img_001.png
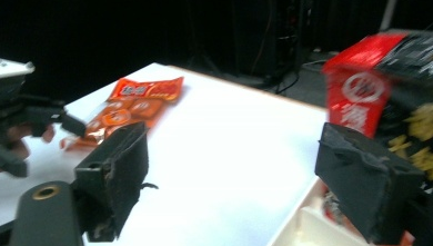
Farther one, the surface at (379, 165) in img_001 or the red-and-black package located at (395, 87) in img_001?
red-and-black package located at (395, 87) in img_001
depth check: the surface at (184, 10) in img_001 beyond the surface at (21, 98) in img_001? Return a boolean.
true
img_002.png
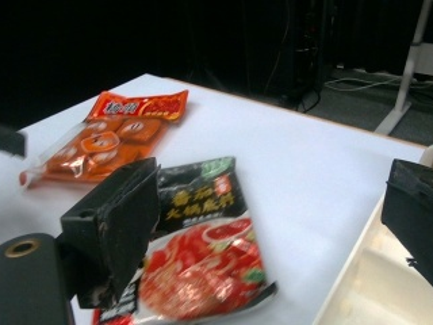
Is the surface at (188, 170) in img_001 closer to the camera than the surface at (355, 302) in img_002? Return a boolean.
false
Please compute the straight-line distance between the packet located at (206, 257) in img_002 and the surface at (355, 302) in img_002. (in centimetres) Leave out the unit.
12.9
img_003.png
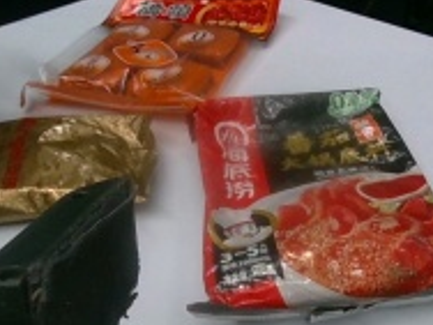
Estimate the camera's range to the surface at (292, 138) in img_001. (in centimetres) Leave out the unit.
40.3
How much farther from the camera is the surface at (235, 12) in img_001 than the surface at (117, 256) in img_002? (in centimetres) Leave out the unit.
145.7
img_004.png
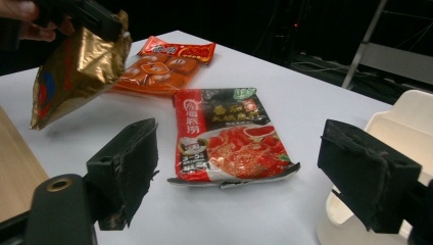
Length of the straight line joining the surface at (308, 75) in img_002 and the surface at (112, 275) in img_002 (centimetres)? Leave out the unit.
191.0
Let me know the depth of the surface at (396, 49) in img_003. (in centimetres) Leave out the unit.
49.6
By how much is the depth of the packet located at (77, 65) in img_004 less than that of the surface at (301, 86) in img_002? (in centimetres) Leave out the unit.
151.5
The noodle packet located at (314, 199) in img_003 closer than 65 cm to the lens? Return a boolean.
true
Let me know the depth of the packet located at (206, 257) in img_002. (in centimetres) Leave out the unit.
25.3
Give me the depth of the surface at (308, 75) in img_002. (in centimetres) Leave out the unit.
179.3
